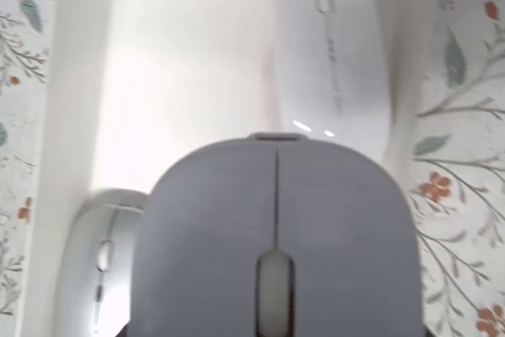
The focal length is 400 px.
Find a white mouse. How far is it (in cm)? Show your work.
Pixel: (332, 72)
Edges: (275, 66), (385, 57)
Size in pixels = sqrt((385 - 275)^2 + (66 - 57)^2) = 110 px
True size: about 5.5 cm
Distance = focal length * true size / size in pixels = 400 * 5.5 / 110 = 20.0 cm
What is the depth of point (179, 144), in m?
0.231
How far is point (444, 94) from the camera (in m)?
0.218
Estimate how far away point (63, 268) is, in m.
0.221
